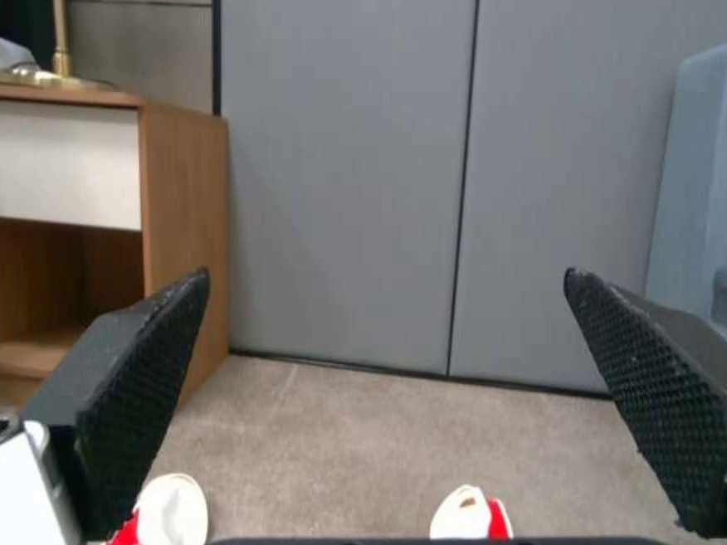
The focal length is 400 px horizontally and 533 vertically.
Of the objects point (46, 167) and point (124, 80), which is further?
point (124, 80)

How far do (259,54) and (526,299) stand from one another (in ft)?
2.365

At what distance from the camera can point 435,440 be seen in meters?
0.769

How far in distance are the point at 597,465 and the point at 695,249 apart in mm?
343

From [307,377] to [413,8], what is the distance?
644 millimetres

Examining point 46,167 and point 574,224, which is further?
point 574,224

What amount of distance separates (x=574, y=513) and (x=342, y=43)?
77.5 cm

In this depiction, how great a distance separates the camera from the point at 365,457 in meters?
0.709

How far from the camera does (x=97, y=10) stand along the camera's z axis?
0.901 metres

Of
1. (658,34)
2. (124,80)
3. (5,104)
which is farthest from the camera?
(124,80)

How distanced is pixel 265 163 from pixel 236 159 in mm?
73

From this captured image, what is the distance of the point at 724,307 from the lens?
26.24 inches

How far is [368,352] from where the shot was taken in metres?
0.994

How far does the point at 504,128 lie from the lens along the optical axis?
2.772 ft

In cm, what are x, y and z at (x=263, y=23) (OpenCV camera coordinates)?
(-21.8, -40.5, 86.7)

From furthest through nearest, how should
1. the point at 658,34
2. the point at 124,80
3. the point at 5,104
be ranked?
1. the point at 124,80
2. the point at 658,34
3. the point at 5,104

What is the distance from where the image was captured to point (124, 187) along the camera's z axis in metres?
0.616

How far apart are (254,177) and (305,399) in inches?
15.77

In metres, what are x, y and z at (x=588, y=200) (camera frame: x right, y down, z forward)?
(0.468, -0.113, 0.850)

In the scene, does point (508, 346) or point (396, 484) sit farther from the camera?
point (508, 346)

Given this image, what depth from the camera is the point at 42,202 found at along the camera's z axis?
2.082ft

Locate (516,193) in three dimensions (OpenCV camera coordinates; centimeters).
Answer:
(32.5, -12.6, 86.9)

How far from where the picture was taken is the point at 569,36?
792mm
